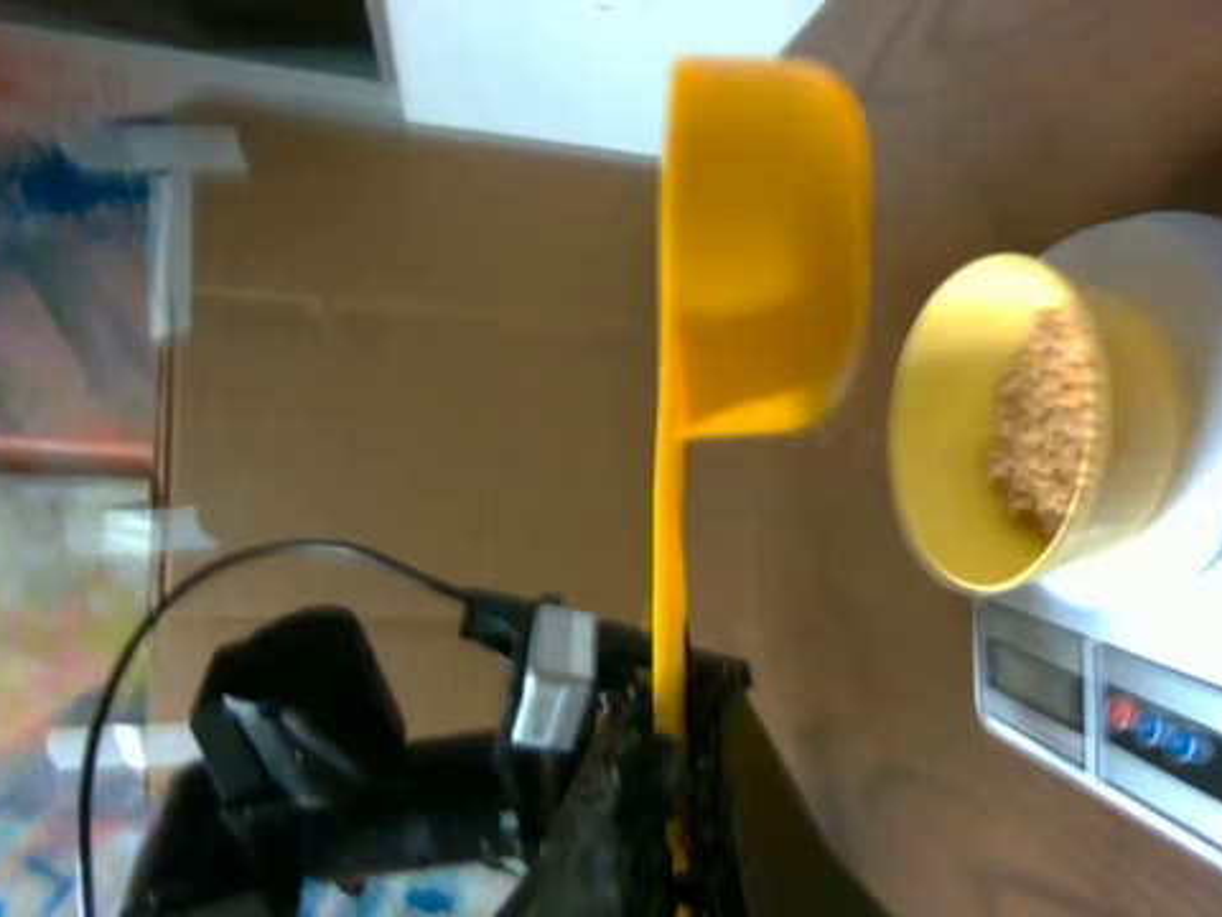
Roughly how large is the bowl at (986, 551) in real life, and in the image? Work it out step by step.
Actual size ≈ 11.3 cm
Edges: (963, 589), (1095, 288)
Size in the image = √((1095 − 963)² + (589 − 288)²) = 329 px
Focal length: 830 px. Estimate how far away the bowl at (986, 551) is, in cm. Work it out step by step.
Depth = focal length × actual size / size in the image = 830 × 11.3 / 329 = 28.5 cm
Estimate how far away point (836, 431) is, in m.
0.590
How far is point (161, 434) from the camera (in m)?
0.950
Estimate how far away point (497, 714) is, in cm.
102.5
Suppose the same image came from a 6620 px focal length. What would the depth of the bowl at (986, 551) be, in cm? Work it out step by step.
Depth = focal length × actual size / size in the image = 6620 × 11.3 / 329 = 227.4 cm
